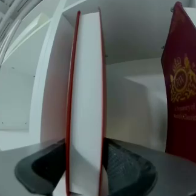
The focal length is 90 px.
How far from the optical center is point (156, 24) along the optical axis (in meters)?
0.160

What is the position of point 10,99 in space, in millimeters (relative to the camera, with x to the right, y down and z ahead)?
(-437, 13, 338)

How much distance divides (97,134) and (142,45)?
27.4 centimetres

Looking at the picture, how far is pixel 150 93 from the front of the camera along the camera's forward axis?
27.7 cm

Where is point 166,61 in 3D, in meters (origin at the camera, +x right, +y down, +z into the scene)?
(0.143, -0.072, 0.161)

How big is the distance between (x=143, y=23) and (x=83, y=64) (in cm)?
19.0

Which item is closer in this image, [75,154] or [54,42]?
[75,154]

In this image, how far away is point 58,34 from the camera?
0.133m

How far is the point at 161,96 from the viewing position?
10.34 inches

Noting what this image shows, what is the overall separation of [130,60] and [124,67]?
0.114 ft

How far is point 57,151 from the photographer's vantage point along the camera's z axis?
0.070 m

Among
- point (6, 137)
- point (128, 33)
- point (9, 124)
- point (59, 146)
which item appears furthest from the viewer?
point (9, 124)

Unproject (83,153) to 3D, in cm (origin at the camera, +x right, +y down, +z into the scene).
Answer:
(-1.4, 5.6, 8.3)

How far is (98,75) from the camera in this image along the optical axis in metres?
0.096

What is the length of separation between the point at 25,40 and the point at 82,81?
0.881 ft

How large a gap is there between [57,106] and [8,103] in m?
0.427

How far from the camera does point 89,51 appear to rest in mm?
100

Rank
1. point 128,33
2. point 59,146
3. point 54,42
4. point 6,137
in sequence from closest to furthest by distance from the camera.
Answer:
1. point 59,146
2. point 54,42
3. point 128,33
4. point 6,137

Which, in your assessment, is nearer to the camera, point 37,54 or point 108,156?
point 108,156

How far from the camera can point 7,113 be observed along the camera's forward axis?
322 millimetres

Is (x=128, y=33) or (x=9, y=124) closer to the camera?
(x=128, y=33)

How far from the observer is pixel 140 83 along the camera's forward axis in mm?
294

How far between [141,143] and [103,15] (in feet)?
1.172
